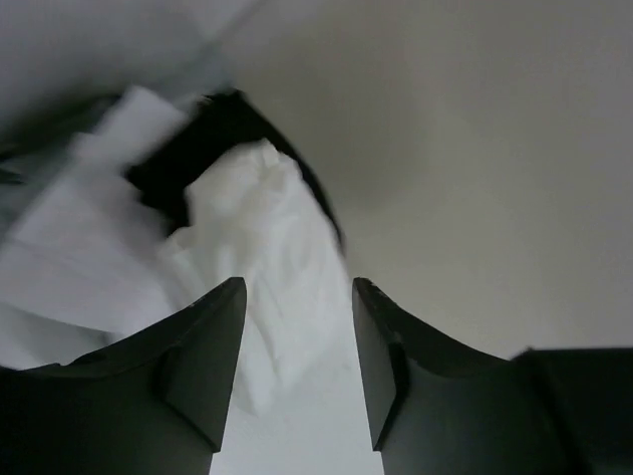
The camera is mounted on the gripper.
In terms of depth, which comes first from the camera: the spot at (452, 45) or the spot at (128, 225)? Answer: The spot at (128, 225).
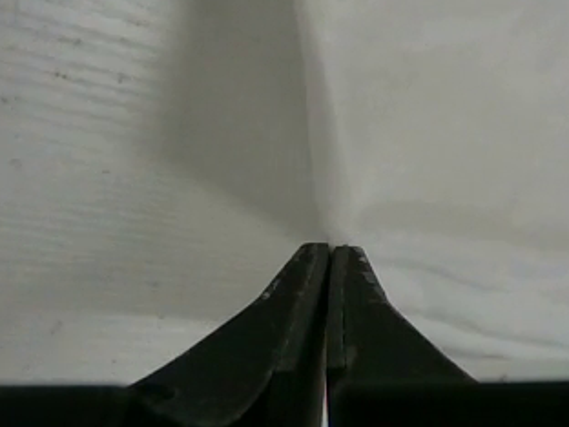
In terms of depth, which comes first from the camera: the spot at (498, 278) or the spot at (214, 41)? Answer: The spot at (214, 41).
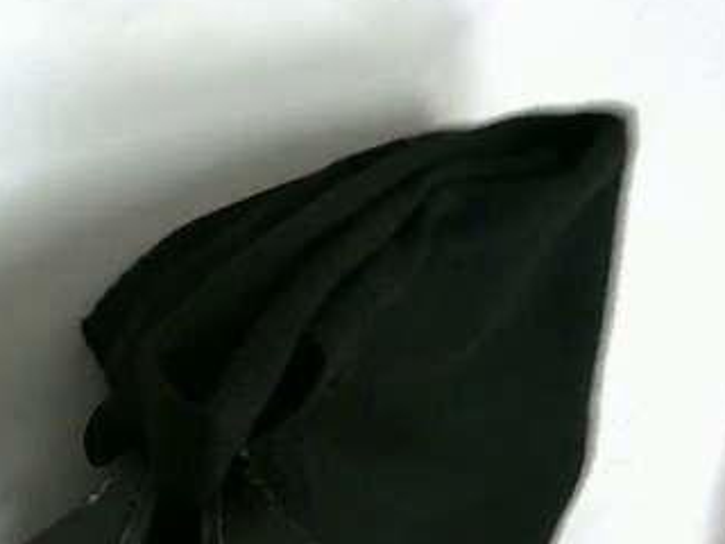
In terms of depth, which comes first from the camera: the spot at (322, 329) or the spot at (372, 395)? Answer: The spot at (322, 329).
